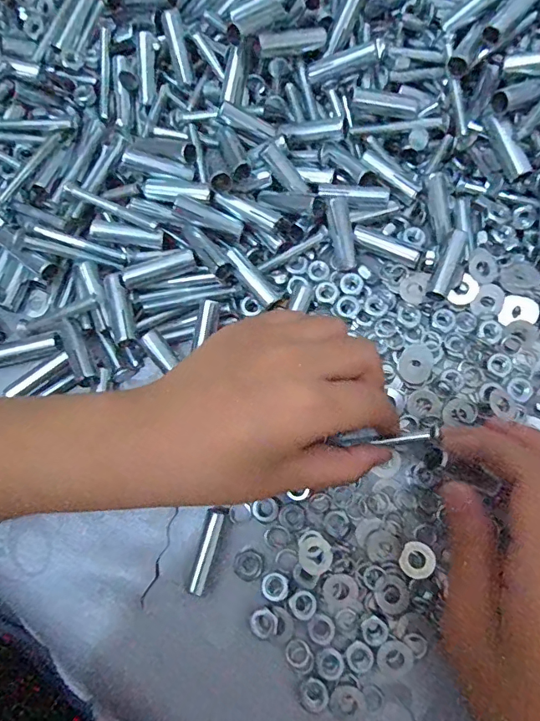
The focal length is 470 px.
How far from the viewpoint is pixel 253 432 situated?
7.19 inches

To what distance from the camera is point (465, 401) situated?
247 mm

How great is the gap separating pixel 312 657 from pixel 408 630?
0.153ft

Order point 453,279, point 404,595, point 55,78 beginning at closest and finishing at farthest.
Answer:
point 404,595 → point 453,279 → point 55,78

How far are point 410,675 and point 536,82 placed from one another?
11.83 inches

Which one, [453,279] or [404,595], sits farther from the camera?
[453,279]

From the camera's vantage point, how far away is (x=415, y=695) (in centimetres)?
21.5

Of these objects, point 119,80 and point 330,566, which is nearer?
point 330,566

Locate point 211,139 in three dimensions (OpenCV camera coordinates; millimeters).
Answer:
(-35, -132, 282)

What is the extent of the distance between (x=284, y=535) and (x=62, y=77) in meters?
0.301

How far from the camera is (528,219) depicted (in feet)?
0.861

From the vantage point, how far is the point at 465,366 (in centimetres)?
25.3

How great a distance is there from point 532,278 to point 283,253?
135 mm

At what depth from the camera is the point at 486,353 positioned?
25.3 cm

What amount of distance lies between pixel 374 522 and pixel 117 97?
293mm

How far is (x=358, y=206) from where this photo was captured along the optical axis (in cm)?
26.4

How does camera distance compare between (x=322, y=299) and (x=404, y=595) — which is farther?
(x=322, y=299)

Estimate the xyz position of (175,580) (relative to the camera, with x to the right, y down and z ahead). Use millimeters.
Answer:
(-46, 107, 230)

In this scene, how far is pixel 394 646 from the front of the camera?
0.220 metres

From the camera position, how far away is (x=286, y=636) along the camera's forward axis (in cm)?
22.1

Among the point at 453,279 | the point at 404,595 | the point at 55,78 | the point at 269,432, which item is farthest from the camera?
the point at 55,78

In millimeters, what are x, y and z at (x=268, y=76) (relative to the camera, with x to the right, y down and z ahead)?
(-1, -167, 278)

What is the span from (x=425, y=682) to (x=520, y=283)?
7.95 inches
